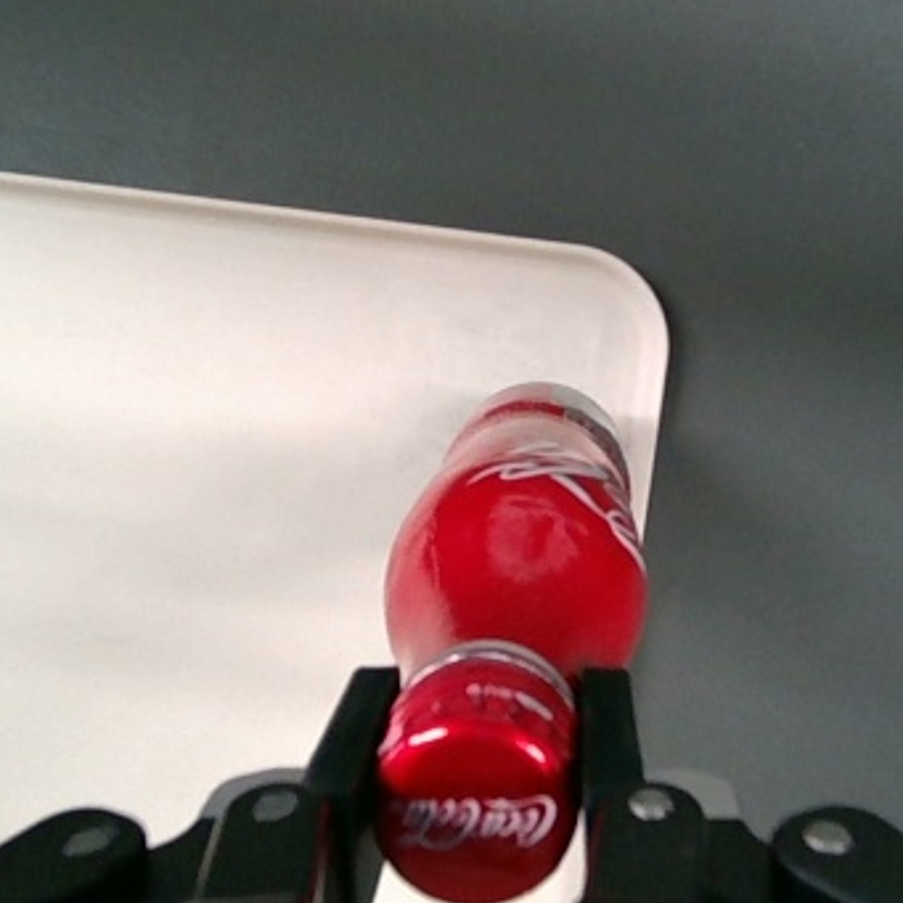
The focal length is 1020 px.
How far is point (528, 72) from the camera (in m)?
0.359
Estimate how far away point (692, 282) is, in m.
0.356
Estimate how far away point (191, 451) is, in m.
0.361
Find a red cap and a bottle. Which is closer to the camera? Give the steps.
Red cap: at (477, 753), depth ≈ 12.3 cm
Bottle: at (517, 562), depth ≈ 16.6 cm
Comparison: 12.3 < 16.6
Closer to the camera: red cap
